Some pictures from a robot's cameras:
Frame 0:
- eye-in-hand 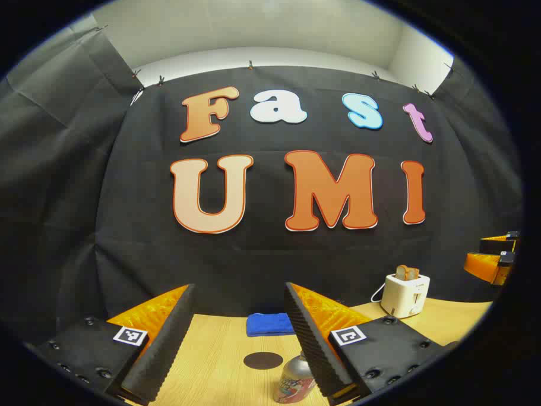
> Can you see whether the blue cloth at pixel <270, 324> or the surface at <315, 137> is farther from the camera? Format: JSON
{"answer": "surface at <315, 137>"}
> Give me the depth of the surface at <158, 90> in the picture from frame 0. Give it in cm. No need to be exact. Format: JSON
{"answer_cm": 64}
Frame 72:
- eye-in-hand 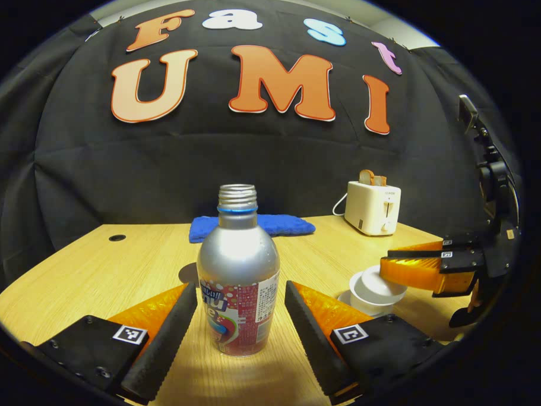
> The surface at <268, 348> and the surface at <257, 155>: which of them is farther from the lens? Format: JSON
{"answer": "surface at <257, 155>"}
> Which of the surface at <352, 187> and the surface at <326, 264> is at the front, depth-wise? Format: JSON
{"answer": "surface at <326, 264>"}
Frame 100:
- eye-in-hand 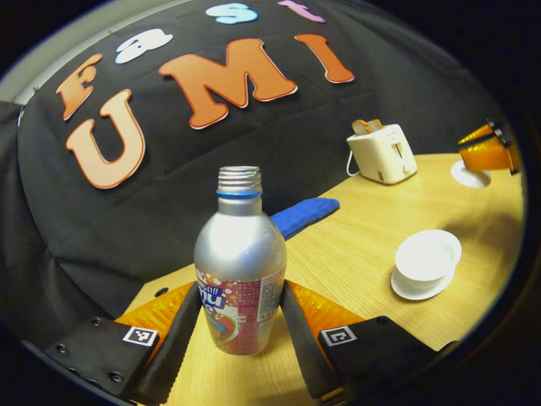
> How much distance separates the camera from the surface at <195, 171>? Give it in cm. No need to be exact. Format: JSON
{"answer_cm": 46}
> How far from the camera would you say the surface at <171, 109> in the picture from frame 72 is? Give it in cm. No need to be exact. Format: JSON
{"answer_cm": 40}
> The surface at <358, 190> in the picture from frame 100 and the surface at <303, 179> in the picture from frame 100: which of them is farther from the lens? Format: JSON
{"answer": "surface at <303, 179> in the picture from frame 100"}
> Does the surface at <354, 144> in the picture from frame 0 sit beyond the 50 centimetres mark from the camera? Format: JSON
{"answer": true}
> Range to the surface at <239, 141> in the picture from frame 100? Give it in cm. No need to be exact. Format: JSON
{"answer_cm": 48}
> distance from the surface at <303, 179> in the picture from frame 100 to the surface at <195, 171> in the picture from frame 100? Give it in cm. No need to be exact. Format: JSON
{"answer_cm": 32}
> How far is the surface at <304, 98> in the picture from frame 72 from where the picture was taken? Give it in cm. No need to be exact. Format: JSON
{"answer_cm": 51}
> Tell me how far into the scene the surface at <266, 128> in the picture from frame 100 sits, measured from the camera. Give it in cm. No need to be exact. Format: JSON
{"answer_cm": 50}
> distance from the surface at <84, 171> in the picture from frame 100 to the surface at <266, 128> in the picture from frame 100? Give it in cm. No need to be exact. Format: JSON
{"answer_cm": 55}
